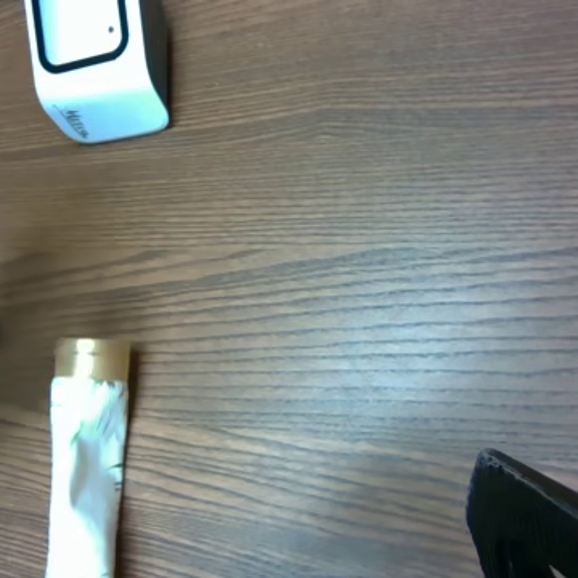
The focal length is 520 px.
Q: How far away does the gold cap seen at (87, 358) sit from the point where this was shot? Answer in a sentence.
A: Seen from the camera, the gold cap seen at (87, 358) lies at a depth of 12.9in.
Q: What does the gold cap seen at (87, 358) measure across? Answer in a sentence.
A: The span of the gold cap seen at (87, 358) from edge to edge is 0.9in.
